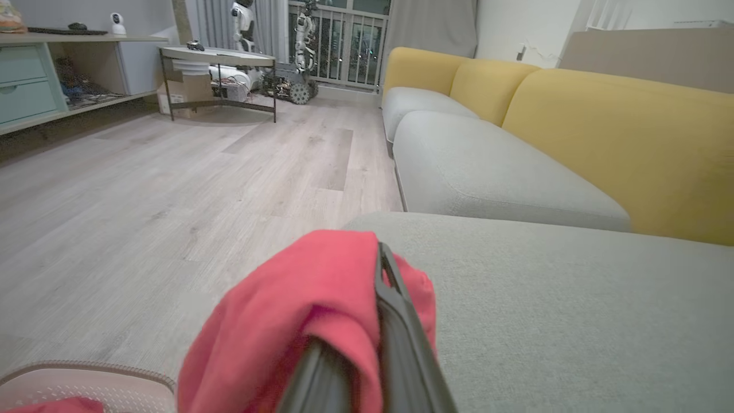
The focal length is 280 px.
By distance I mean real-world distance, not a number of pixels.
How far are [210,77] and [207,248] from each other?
1948 millimetres

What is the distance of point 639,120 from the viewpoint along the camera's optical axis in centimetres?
84.6

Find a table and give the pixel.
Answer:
(218,60)

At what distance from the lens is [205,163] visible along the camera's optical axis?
1.534 metres

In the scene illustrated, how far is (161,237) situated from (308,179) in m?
0.726

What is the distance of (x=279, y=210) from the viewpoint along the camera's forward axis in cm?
122.9

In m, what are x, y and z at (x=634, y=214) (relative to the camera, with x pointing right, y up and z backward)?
(0.772, -0.023, -0.813)

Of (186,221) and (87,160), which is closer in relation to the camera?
(186,221)

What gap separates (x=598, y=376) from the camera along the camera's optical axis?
0.304 metres

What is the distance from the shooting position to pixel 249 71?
3265 millimetres

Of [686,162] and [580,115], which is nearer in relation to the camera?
[686,162]

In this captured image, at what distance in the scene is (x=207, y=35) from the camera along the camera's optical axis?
10.191 ft

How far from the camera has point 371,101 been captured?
12.486 feet

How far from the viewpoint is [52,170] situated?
127.6 cm

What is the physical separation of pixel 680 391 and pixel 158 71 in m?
2.873

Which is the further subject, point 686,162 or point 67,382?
point 686,162

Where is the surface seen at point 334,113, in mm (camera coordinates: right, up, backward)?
(-341, 974, -3020)

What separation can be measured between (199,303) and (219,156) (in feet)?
3.628
